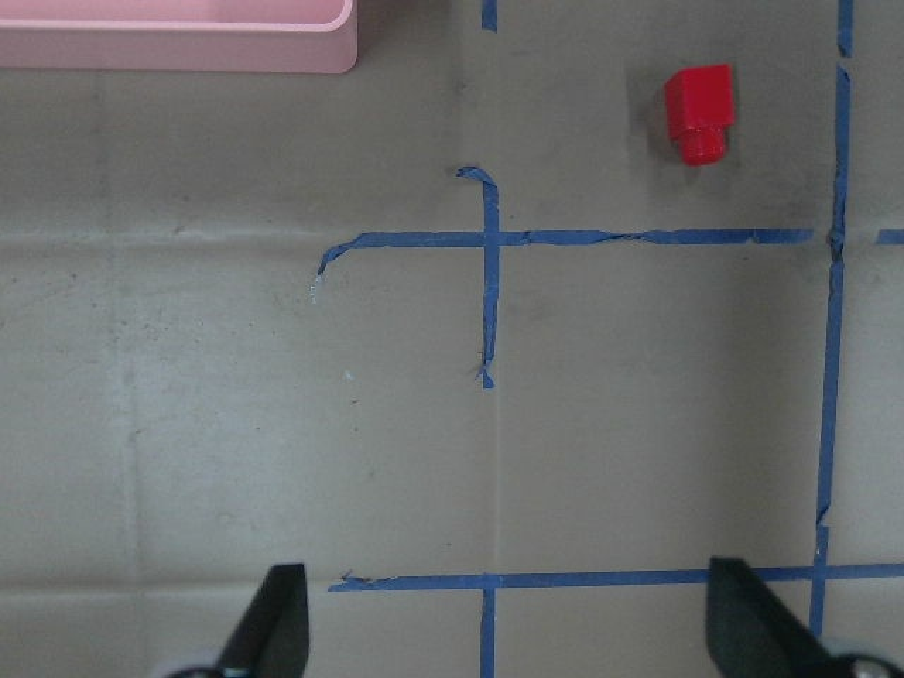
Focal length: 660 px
Input: Determine the axial distance between the fingertips and the small red plastic brick @ (698, 92). Tell me briefly.
Output: Looks like 26.7 centimeters.
Input: Should the hand be moved left or right to match up with the small red plastic brick @ (698, 92)? Tell me briefly.
Output: Right for the small red plastic brick @ (698, 92).
